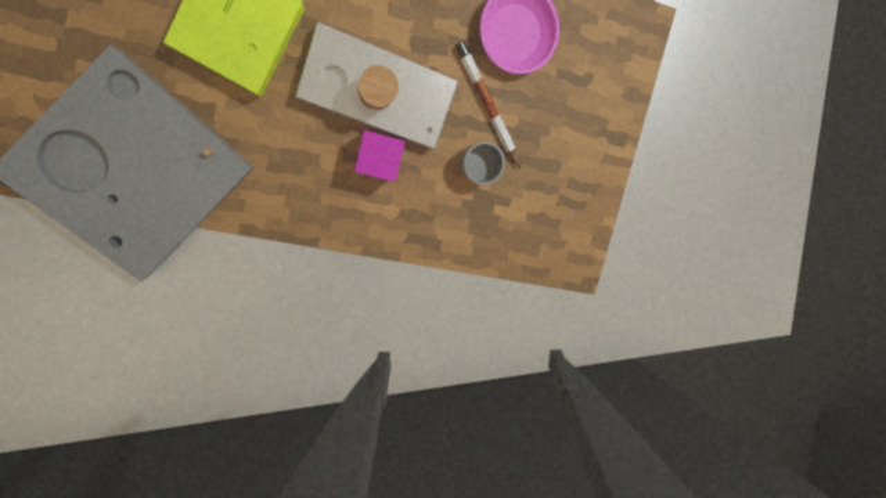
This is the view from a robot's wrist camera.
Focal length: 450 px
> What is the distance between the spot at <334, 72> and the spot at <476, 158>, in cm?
15.4
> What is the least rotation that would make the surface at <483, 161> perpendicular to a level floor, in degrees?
90
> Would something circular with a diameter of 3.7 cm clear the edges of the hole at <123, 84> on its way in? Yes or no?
No
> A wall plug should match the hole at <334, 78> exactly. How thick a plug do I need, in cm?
2.2
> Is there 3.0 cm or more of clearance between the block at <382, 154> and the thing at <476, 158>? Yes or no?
Yes
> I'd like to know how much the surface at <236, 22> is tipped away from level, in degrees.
0
